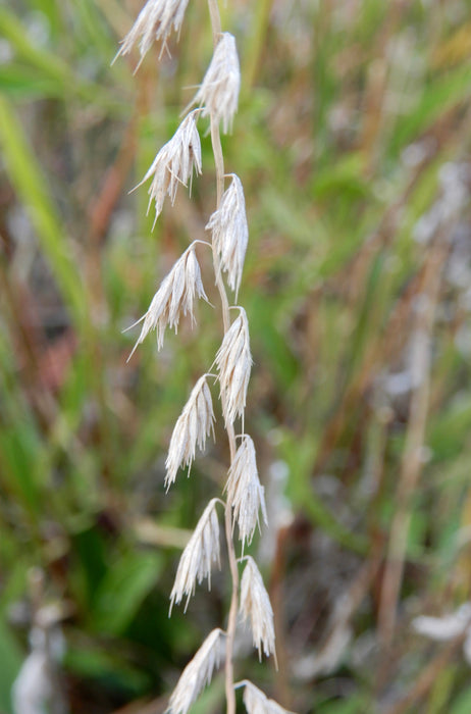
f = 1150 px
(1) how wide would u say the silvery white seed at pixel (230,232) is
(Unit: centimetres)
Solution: Probably around 0.5 centimeters.
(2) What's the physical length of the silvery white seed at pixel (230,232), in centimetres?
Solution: Approximately 1.5 centimeters.
